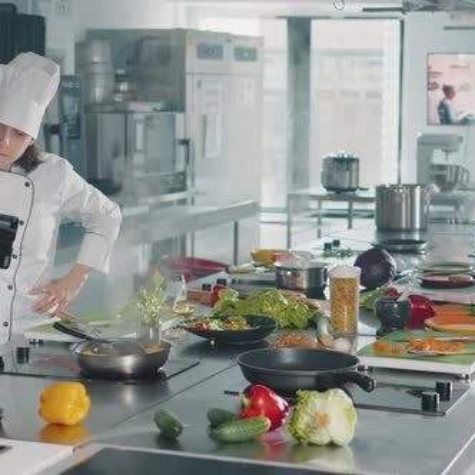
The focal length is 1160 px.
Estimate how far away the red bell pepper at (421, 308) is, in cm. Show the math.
Opposite edges: (421, 295), (421, 322)
True size ~ 8.0 cm
Apparent size = 322 - 295 = 27 px
Depth = focal length * true size / apparent size = 1160 * 8.0 / 27 = 343.7 cm
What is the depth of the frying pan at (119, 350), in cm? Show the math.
Opposite edges: (52, 325), (171, 347)
True size ~ 27.7 cm
Apparent size = sqrt((171 - 52)**2 + (347 - 325)**2) = 121 px
Depth = focal length * true size / apparent size = 1160 * 27.7 / 121 = 265.6 cm
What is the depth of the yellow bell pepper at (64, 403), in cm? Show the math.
Opposite edges: (38, 404), (91, 403)
True size ~ 10.2 cm
Apparent size = sqrt((91 - 38)**2 + (404 - 403)**2) = 53 px
Depth = focal length * true size / apparent size = 1160 * 10.2 / 53 = 223.2 cm
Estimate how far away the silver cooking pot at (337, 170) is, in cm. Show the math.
Opposite edges: (340, 152), (340, 193)
True size ~ 31.3 cm
Apparent size = 193 - 152 = 41 px
Depth = focal length * true size / apparent size = 1160 * 31.3 / 41 = 885.6 cm
